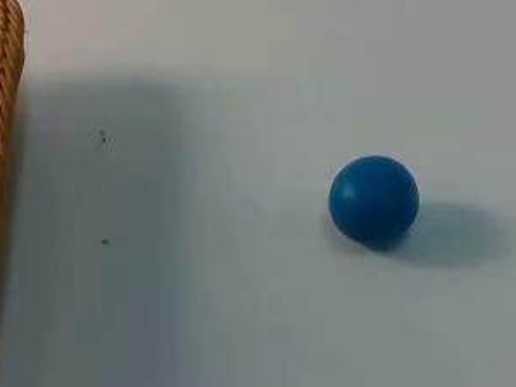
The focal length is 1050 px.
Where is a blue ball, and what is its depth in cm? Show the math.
Pixel: (375, 199)
Edge pixels: (333, 180), (415, 221)
Size in pixels = sqrt((415 - 333)^2 + (221 - 180)^2) = 92 px
Actual size: about 4.5 cm
Depth = focal length * actual size / size in pixels = 1050 * 4.5 / 92 = 51.4 cm
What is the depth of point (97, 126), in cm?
60.8
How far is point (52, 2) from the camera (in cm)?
69.3
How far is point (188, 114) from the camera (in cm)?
61.1
